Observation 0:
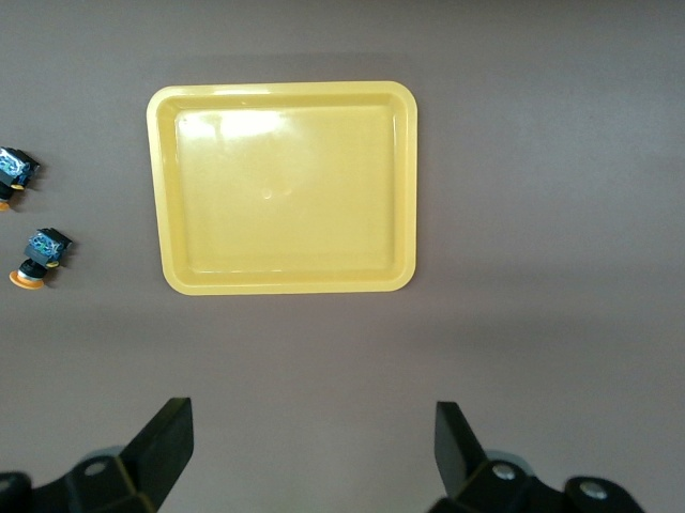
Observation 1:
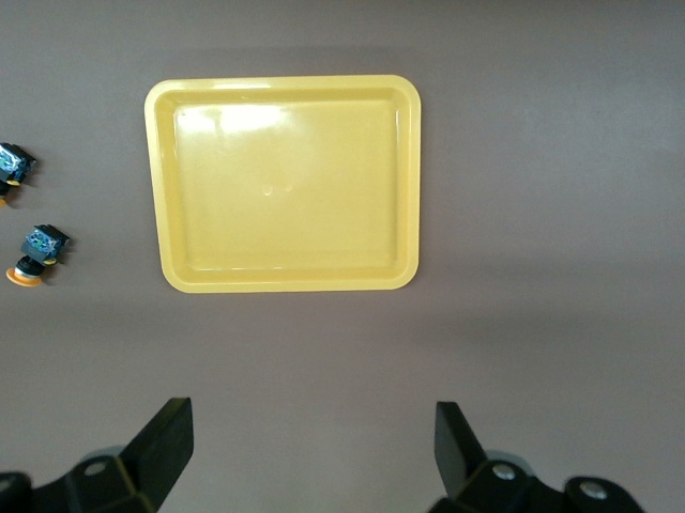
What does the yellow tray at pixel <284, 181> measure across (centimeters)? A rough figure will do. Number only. 33
